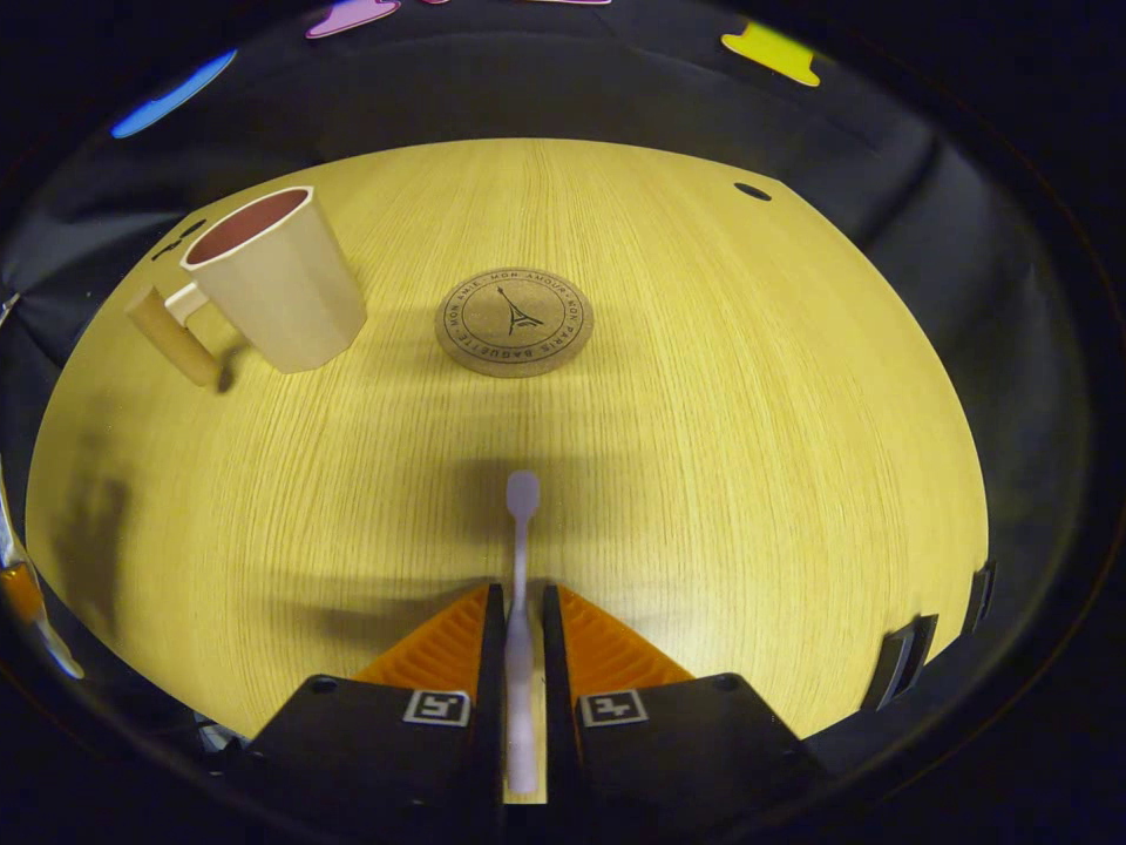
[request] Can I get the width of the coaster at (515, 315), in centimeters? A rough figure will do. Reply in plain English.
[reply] The coaster at (515, 315) has a width of 10 cm.
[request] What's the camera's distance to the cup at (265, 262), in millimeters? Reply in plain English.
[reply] Looking through the camera, the cup at (265, 262) is about 130 mm away.
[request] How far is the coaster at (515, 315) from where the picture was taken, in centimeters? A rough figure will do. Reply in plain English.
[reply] In camera coordinates, the coaster at (515, 315) has a depth of 22 cm.
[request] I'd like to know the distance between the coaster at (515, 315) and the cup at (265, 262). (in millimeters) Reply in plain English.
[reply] Taking depth into account, the coaster at (515, 315) and the cup at (265, 262) are 147 mm apart.
